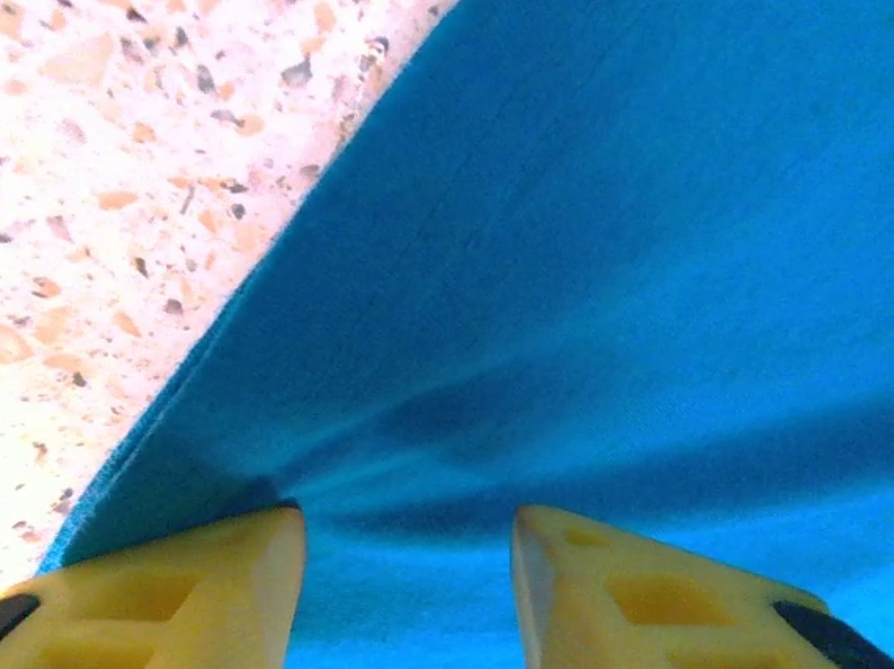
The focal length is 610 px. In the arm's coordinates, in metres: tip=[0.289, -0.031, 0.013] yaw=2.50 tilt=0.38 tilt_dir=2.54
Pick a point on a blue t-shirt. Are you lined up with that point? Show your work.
Blue t-shirt: pixel (628, 251)
Spot straight below the gripper: (390, 517)
Error right in the picture ~ 0.034 m
Error up in the picture ~ 0.042 m
Picture right, in the arm's axes = (cos(yaw), sin(yaw)) = (cos(2.50), sin(2.50)) = (-0.801, 0.598)
Picture up, in the arm's axes = (-sin(yaw), cos(yaw)) = (-0.598, -0.801)
Move = error right * picture right + error up * picture up = 0.034 * (-0.801, 0.598) + 0.042 * (-0.598, -0.801) = (-0.052, -0.013) m
Target = tip + move = (0.289, -0.031) + (-0.052, -0.013) = (0.237, -0.044) m
Length of the move = sqrt((-0.052)**2 + (-0.013)**2) = 0.054 m
Lined up (within 0.02 m)? 0.054 >= 0.02, so no
